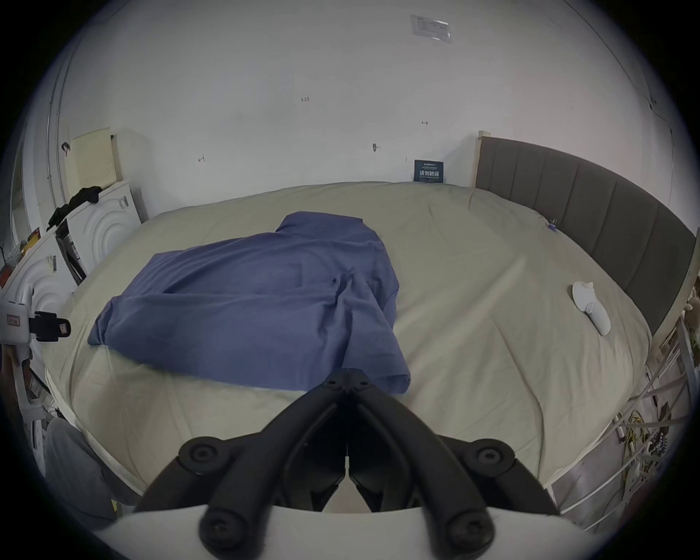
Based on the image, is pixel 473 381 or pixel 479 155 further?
pixel 479 155

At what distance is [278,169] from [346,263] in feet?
2.95

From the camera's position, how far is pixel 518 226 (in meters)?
0.48

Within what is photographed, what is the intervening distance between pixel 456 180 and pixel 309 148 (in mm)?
845

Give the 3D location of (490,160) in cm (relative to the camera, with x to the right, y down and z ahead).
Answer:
(70.1, -59.7, 76.3)

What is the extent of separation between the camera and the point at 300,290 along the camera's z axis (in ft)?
0.97

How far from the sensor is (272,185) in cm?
100.3

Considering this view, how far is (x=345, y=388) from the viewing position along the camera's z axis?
0.285 feet

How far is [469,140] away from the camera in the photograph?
2.856ft

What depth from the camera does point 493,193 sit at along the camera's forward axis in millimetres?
778

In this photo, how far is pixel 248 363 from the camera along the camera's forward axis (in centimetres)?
20.3

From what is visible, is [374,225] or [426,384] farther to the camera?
[374,225]

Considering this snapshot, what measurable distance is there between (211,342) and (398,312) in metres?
0.25

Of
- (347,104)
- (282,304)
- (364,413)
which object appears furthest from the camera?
(347,104)

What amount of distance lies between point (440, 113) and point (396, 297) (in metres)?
1.11

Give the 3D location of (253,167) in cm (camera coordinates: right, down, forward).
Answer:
(-52.2, -60.9, 93.1)

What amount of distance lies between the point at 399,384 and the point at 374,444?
0.394 ft

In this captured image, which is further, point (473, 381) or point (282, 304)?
point (282, 304)

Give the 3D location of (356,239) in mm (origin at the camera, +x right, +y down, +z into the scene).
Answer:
(13, -82, 413)

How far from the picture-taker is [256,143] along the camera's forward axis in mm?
854

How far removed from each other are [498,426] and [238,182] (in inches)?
52.35

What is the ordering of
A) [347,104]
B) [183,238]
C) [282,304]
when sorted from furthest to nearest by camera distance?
[347,104] → [183,238] → [282,304]

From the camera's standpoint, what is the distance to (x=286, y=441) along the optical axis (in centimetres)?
5.0
